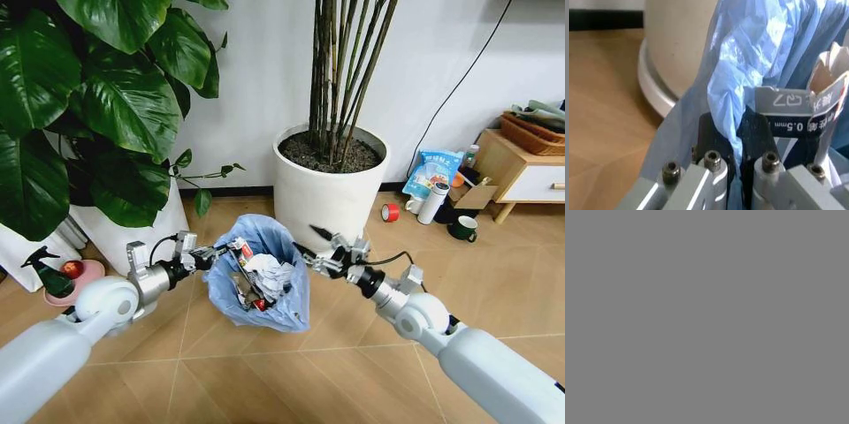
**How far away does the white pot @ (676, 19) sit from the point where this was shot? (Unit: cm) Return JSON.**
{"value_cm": 43.8}

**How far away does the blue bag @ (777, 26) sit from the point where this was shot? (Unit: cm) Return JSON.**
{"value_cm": 12.4}

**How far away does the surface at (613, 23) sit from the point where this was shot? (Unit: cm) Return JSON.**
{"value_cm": 79.4}

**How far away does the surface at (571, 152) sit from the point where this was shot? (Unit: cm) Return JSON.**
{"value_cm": 49.1}

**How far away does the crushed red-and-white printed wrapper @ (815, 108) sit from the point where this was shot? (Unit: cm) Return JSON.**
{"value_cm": 10.3}

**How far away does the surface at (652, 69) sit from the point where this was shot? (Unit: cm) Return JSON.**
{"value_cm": 59.4}

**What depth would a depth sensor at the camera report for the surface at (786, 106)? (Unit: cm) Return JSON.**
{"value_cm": 10.8}

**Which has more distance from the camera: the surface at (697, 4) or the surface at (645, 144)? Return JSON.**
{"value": "surface at (645, 144)"}

